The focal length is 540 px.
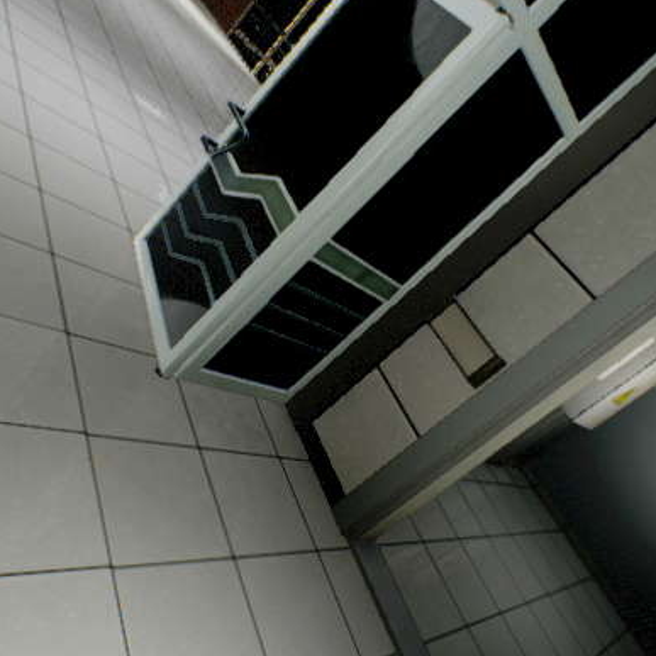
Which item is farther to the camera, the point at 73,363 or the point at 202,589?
the point at 73,363

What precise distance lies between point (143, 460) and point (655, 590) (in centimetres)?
498

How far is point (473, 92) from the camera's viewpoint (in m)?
2.03

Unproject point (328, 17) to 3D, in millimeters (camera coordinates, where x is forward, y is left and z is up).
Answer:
(2588, -10, 1442)

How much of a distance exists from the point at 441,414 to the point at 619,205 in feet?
3.94

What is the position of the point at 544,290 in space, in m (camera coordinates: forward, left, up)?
(2.37, -0.97, 0.16)

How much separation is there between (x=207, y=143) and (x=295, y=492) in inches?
69.6

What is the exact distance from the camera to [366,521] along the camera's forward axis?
260cm

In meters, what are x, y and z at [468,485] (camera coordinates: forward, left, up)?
(4.34, -1.16, -1.30)

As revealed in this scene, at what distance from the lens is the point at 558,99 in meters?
2.22

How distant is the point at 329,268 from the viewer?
2.46 meters

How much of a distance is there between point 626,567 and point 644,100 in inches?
176

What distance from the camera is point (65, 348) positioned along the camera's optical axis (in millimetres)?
2207

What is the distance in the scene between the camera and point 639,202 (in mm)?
2216

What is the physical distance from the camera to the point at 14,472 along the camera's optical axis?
1694 millimetres

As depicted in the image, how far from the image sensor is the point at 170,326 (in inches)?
103

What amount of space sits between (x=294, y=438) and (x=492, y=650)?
1613 mm

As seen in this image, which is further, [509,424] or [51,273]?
[51,273]

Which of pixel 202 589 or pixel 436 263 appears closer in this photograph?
pixel 202 589

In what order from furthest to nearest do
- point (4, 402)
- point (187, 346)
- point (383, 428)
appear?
point (383, 428)
point (187, 346)
point (4, 402)

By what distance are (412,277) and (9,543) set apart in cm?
198

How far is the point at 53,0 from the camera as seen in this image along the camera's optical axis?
511 centimetres

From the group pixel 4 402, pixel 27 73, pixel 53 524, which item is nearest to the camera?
pixel 53 524
